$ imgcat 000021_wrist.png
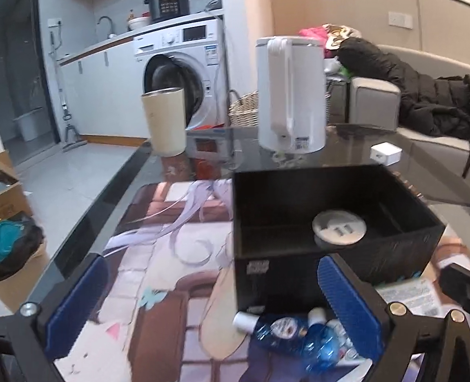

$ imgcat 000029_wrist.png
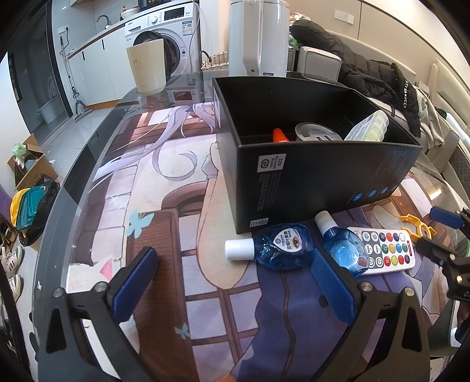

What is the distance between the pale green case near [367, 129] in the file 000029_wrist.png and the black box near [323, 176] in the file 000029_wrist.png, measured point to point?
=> Approx. 7.9 centimeters.
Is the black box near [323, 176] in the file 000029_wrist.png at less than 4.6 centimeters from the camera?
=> Nope.
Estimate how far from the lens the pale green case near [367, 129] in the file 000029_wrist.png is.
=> Approx. 11.3 centimeters.
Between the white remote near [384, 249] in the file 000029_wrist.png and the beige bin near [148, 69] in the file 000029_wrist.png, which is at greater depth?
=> The beige bin.
